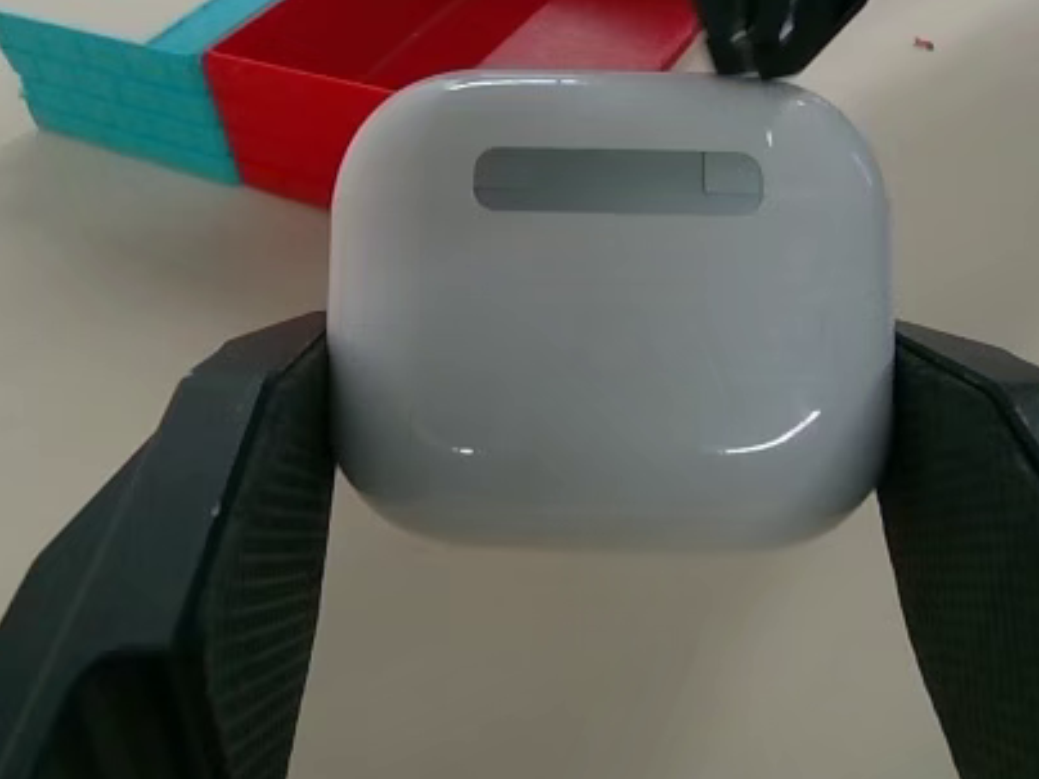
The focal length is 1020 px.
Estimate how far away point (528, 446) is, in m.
0.09
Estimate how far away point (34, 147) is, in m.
0.29
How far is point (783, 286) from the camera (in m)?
0.09
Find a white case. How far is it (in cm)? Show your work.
Location: (610, 307)
Edge pixels: (330, 304), (890, 314)
Size in pixels = √((890 − 330)² + (314 − 304)²) = 560 px
Physical size ≈ 5.0 cm
Distance = focal length × physical size ÷ size in pixels = 1020 × 5.0 ÷ 560 = 9.1 cm
